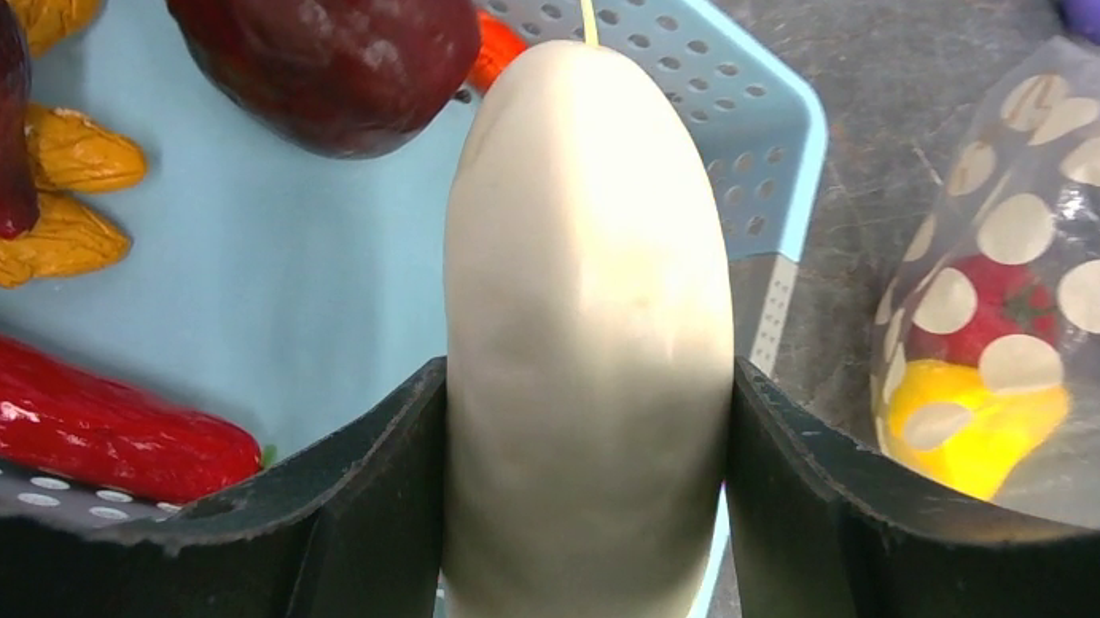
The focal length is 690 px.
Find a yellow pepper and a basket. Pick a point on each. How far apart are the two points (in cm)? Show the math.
Yellow pepper: at (962, 430), depth ≈ 30.7 cm
Basket: at (263, 314), depth ≈ 22.5 cm
Difference in the image plane ≈ 27.9 cm
Depth difference = 30.7 - 22.5 = 8.2 cm
Total distance = sqrt(difference in the image plane^2 + depth difference^2) = sqrt(27.9^2 + 8.2^2) = 29.1 cm
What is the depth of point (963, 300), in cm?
31.5
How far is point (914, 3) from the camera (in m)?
0.438
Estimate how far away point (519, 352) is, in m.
0.105
